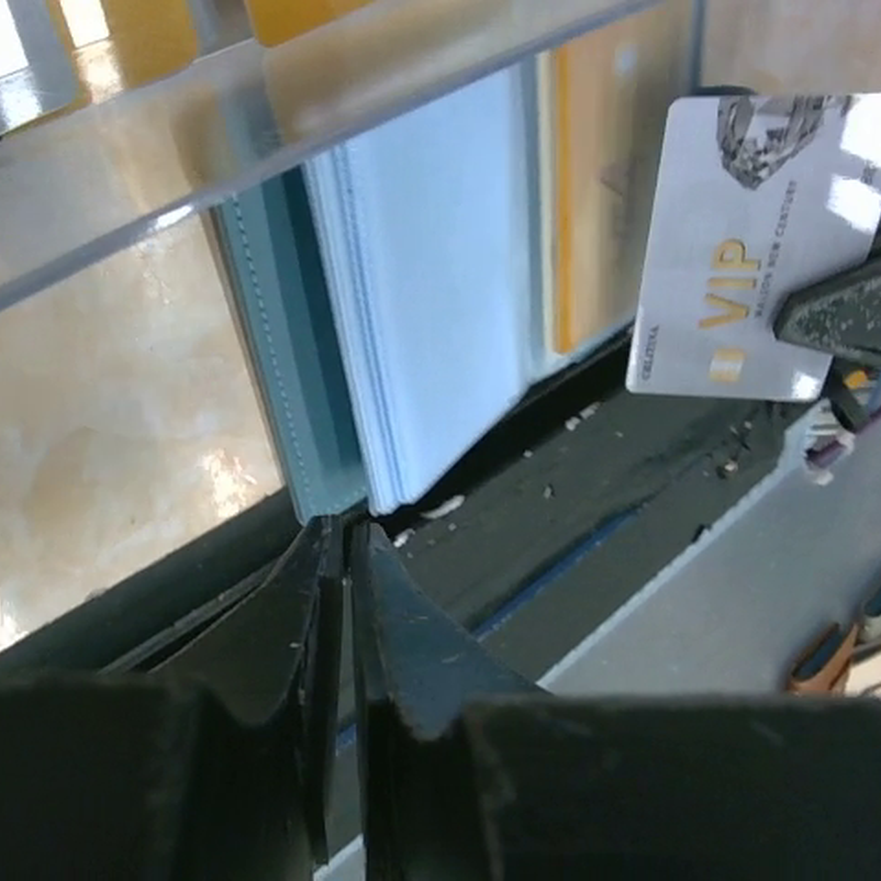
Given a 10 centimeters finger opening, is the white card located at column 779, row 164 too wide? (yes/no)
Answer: no
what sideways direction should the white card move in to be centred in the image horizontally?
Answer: left
